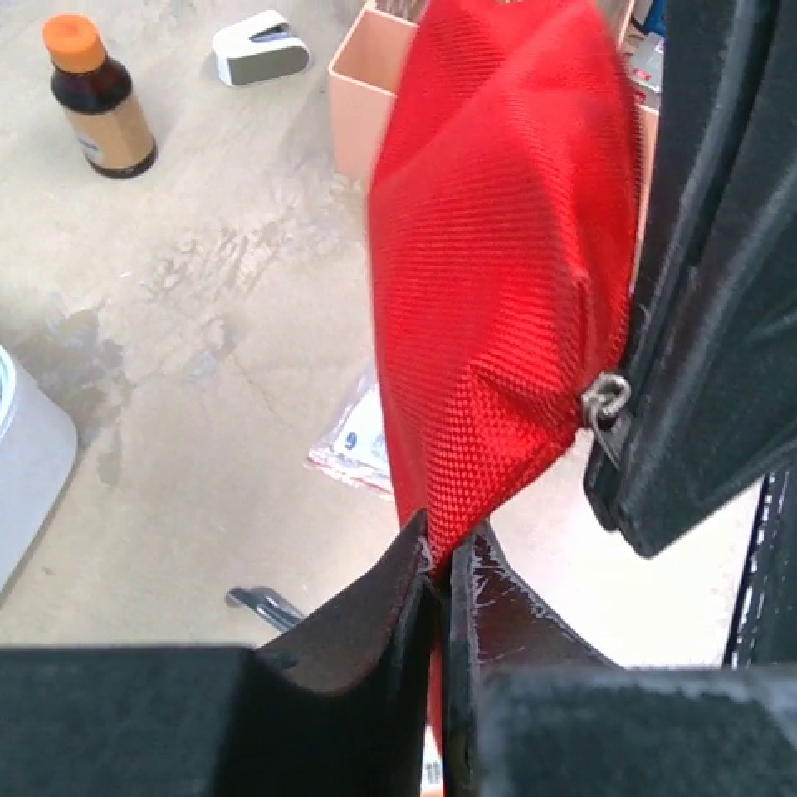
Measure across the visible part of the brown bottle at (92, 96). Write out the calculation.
Actual span ≈ 4.2 cm
Edge pixels: (66, 110), (130, 78)
Span in the image = √((130 − 66)² + (110 − 78)²) = 72 px
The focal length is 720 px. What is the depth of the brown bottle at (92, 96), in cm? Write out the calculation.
Distance = focal length × actual span / span in the image = 720 × 4.2 / 72 = 42.0 cm
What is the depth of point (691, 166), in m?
0.108
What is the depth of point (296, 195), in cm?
49.4
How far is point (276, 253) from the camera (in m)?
0.474
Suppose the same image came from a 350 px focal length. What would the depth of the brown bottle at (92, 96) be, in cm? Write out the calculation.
Distance = focal length × actual span / span in the image = 350 × 4.2 / 72 = 20.4 cm
